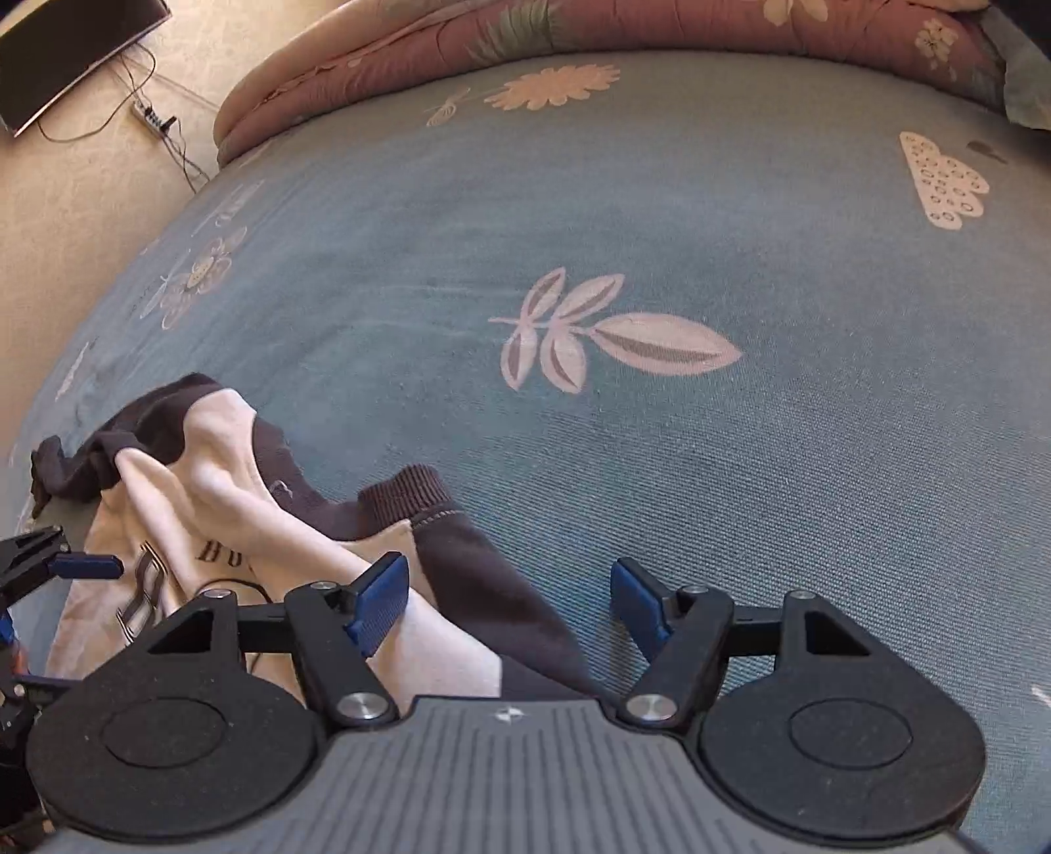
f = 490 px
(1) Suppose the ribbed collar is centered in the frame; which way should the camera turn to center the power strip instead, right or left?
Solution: left
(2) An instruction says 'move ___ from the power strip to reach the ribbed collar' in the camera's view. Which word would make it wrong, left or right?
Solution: left
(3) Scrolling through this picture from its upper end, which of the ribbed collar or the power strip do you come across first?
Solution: the power strip
